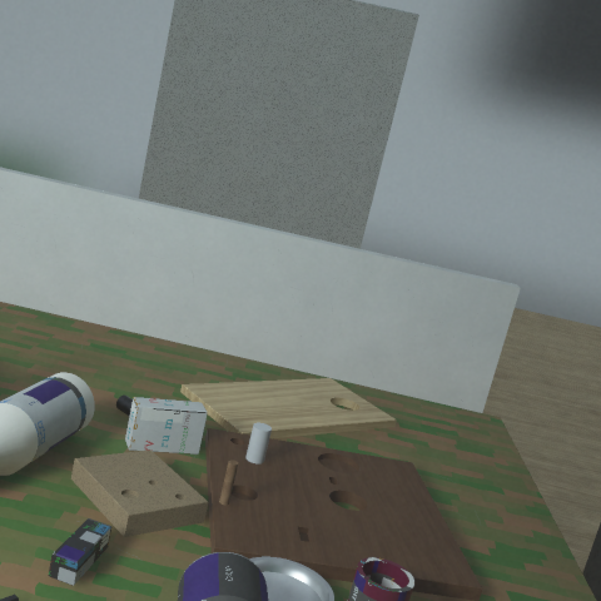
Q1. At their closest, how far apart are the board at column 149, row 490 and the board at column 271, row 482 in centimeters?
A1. 0.4

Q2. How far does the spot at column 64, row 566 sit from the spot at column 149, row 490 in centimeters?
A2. 11.3

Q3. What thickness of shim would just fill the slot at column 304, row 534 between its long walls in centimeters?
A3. 0.9

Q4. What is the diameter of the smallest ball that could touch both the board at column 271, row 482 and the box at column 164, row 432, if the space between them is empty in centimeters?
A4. 0.7

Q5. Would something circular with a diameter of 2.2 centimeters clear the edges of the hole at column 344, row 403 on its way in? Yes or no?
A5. yes

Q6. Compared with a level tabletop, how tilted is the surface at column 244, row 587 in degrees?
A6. 15

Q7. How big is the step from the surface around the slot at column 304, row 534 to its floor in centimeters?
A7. 0.5

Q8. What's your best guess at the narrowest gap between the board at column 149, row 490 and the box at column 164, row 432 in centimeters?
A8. 3.1

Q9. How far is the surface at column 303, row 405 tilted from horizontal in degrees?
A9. 0

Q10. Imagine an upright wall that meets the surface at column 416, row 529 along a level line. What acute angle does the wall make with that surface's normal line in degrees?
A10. 0

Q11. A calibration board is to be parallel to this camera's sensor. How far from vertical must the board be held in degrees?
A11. 14

